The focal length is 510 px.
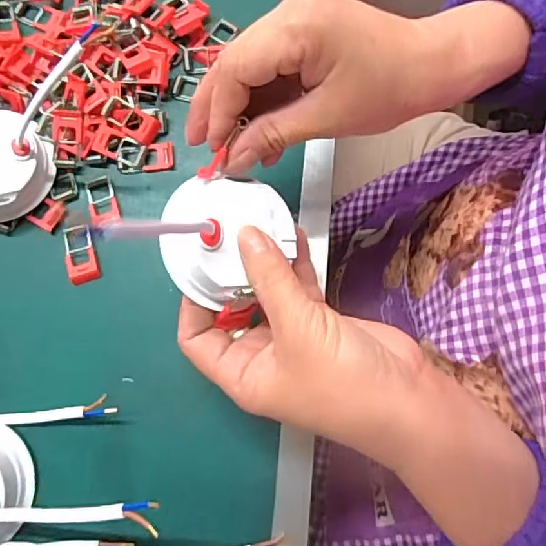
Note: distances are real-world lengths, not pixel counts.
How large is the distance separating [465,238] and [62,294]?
25.7 centimetres

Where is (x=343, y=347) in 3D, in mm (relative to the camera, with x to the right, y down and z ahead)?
(30, 29, 222)

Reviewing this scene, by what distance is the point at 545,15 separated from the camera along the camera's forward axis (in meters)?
0.228

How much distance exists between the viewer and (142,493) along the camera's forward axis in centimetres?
30.9

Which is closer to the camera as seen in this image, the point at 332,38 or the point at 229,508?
the point at 332,38

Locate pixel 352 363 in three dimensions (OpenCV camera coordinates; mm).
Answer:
(33, 35, 219)

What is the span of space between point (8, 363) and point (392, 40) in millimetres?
283

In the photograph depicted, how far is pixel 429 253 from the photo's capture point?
1.214 feet

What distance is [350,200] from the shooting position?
1.560 feet

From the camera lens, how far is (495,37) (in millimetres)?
231

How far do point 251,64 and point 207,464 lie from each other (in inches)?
8.91

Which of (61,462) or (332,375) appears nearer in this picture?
(332,375)

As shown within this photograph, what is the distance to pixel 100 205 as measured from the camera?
0.326 metres

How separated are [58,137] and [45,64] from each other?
0.165 feet

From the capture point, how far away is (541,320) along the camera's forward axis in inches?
9.60

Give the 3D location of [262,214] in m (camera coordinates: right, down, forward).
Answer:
(-0.006, -0.032, 0.259)

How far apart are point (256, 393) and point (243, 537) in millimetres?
111

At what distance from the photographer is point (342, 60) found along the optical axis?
0.674 ft

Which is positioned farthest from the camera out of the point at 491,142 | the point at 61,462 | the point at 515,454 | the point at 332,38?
the point at 491,142

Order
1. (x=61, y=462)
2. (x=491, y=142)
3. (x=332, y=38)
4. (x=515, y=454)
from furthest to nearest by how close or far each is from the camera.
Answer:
(x=491, y=142) → (x=61, y=462) → (x=515, y=454) → (x=332, y=38)

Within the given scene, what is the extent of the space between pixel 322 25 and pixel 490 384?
218mm

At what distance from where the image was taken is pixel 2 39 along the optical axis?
0.333 m

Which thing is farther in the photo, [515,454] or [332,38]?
[515,454]
